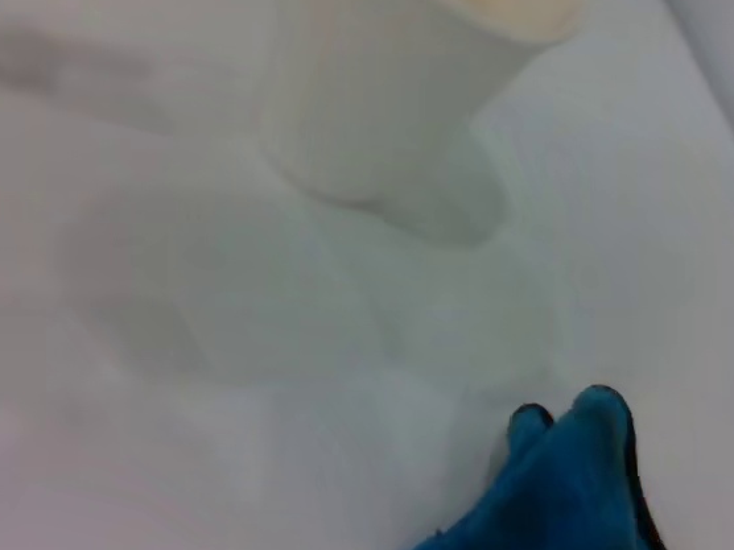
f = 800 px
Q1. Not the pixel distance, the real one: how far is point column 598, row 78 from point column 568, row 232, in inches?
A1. 4.2 in

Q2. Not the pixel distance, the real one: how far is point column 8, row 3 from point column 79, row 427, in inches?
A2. 5.0 in

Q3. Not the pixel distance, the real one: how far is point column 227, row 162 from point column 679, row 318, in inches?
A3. 6.8 in

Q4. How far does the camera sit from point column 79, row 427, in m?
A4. 0.184 m

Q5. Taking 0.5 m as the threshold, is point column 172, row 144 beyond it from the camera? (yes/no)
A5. no

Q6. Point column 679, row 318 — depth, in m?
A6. 0.293 m

